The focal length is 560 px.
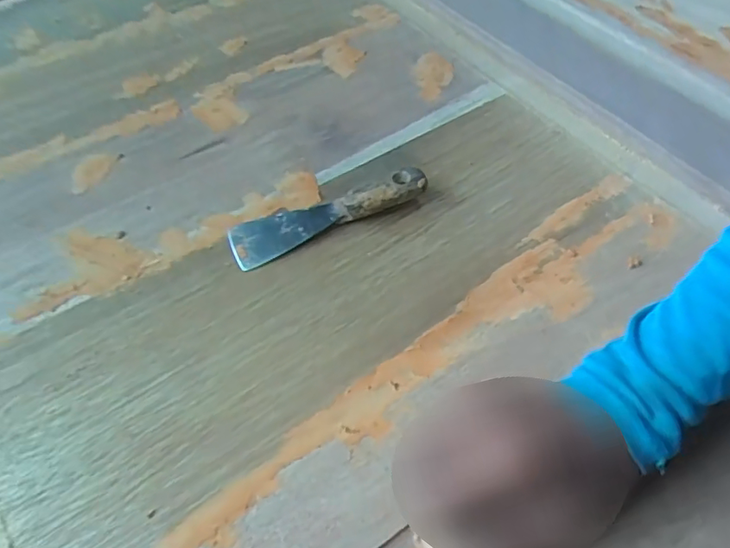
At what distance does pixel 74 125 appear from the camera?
53.3cm

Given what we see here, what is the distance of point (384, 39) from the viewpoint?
609 mm

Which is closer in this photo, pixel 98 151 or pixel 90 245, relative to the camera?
pixel 90 245

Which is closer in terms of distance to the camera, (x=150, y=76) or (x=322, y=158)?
(x=322, y=158)

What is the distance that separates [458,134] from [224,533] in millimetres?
388

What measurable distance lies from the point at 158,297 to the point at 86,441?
0.364ft

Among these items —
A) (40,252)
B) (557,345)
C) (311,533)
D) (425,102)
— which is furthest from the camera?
(425,102)

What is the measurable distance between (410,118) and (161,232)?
26.5 cm

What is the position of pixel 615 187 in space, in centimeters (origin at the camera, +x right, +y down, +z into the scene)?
(21.8, -7.5, 48.5)

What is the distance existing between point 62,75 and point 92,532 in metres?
0.458

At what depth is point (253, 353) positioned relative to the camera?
39.3 centimetres

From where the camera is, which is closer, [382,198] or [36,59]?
[382,198]

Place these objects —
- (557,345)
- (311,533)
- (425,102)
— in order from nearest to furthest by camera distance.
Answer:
(311,533) → (557,345) → (425,102)

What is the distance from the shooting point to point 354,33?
2.054 ft

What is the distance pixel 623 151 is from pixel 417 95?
204 mm

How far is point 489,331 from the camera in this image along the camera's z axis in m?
0.402

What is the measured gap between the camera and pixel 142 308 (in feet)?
1.359

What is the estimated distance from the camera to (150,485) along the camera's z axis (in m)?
0.341

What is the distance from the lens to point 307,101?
21.75 inches

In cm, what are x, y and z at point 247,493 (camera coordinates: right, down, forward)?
(-7.1, 13.3, 33.7)

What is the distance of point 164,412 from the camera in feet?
1.203

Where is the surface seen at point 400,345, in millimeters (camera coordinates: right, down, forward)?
(25, 51, 396)

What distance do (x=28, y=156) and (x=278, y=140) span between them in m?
0.230
